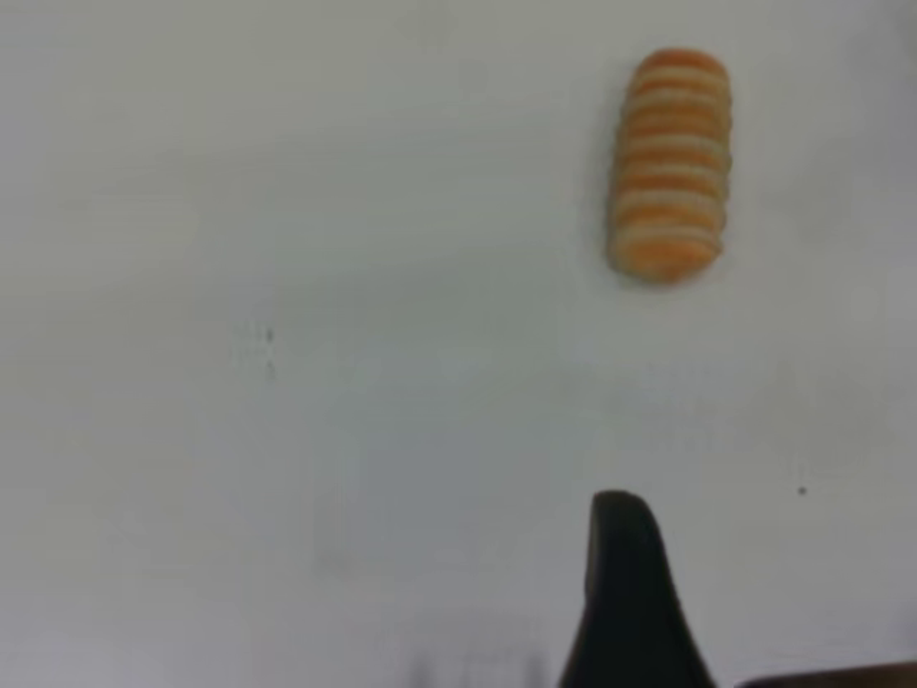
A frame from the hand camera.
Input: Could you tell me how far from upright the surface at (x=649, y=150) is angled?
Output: 65°
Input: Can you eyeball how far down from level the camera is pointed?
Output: 69°
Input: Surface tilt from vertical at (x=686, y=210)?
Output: 81°
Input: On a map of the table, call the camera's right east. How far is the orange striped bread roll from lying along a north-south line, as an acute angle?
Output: 12°
